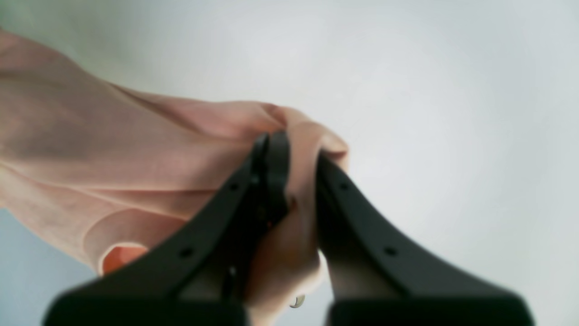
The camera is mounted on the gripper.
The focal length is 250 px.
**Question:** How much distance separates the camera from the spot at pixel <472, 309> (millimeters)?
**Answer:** 38 millimeters

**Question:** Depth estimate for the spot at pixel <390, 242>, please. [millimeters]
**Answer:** 61 millimeters

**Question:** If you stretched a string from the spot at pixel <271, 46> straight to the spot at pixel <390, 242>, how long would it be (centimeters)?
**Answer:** 44.0 centimeters

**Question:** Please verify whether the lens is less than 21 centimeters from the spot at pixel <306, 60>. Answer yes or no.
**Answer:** no

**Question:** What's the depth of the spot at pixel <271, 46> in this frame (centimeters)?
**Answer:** 43.5 centimeters

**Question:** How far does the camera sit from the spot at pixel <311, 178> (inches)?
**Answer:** 3.7 inches

